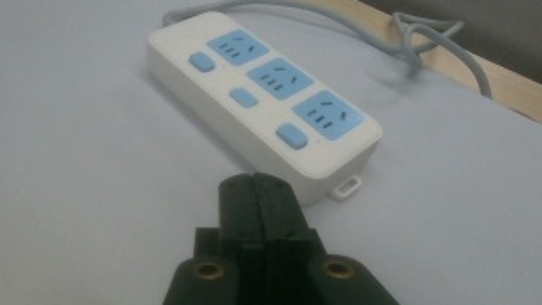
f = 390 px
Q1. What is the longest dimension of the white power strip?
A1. ~0.175 m

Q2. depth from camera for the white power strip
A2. ~0.227 m

